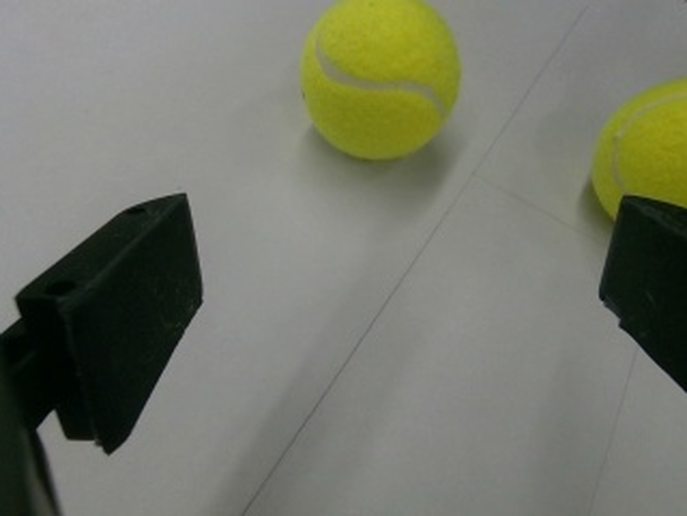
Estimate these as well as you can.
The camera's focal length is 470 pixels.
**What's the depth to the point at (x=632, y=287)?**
Around 6.9 centimetres.

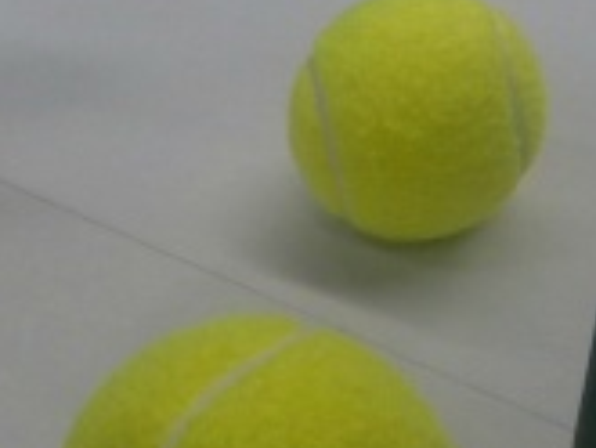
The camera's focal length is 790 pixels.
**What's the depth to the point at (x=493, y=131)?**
Around 20.2 centimetres.

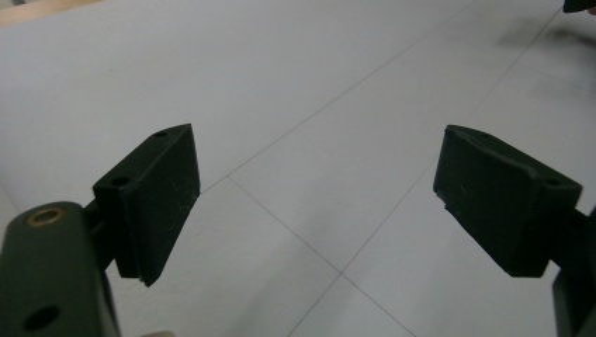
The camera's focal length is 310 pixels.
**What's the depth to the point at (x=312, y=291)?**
Around 15.2 centimetres.

